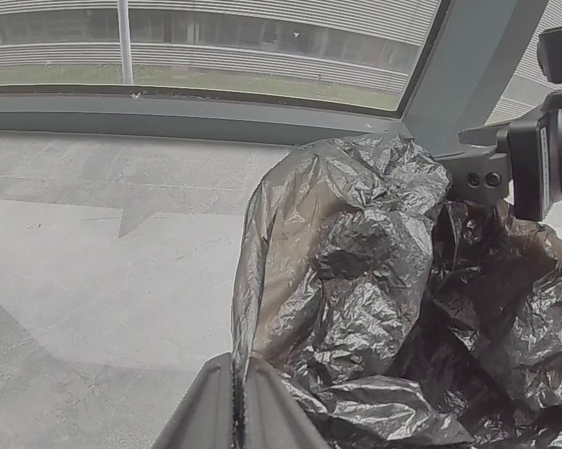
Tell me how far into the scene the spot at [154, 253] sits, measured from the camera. The spot at [154, 253] sits about 0.388 metres away.
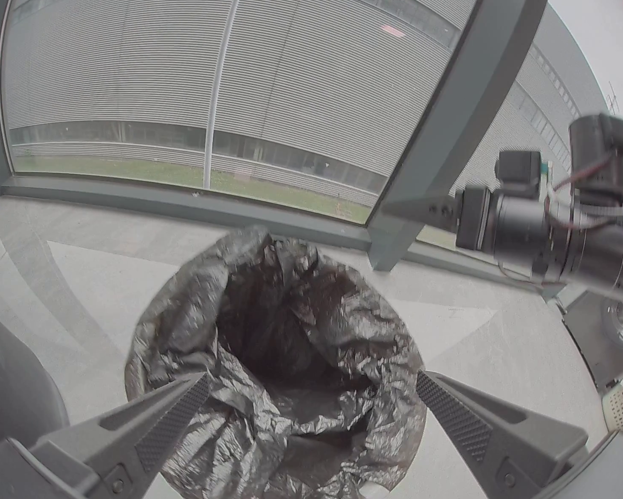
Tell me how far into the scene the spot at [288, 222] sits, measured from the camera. The spot at [288, 222] sits about 0.607 metres away.
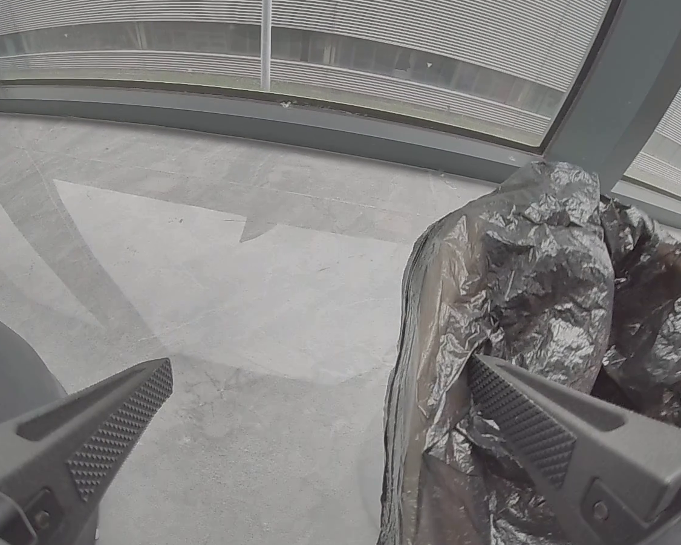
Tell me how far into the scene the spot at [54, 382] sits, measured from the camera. The spot at [54, 382] sits about 0.230 metres away.
